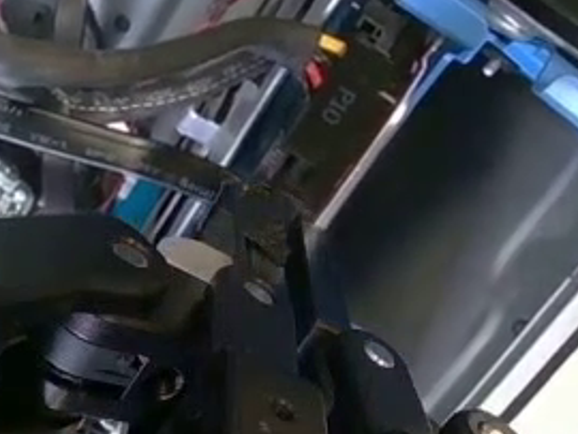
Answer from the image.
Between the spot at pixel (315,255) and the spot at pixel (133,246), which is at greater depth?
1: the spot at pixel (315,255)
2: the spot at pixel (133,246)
1
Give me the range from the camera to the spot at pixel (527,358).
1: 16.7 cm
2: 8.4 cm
1
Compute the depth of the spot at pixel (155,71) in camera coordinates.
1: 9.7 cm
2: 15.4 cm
2
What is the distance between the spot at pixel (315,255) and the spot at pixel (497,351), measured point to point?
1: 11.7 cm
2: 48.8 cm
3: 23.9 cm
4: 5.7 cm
4
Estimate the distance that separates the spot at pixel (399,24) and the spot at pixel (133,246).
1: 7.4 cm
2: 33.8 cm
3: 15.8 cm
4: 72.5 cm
1
